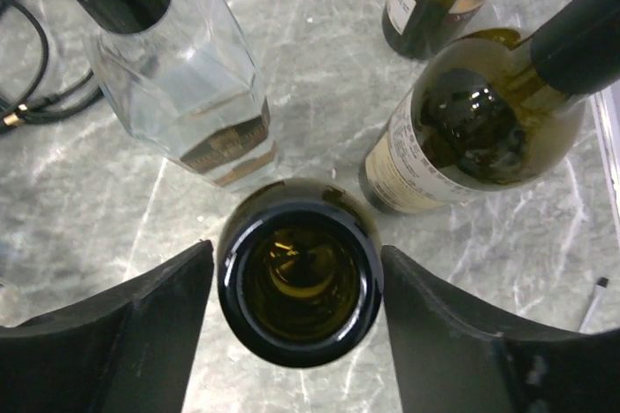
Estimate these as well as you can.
> Should someone push the dark bottle at (425,17) leftward, as the camera sees it, to bring it within the gripper's reach?
Yes.
> Would the wine bottle at (483,125) need a longer hook than the dark bottle at (425,17) to pull it in to the camera?
No.
> If the goal is to get the dark bottle at (425,17) nearer the photo's vertical midline, should I tap its left or right side?
Right.
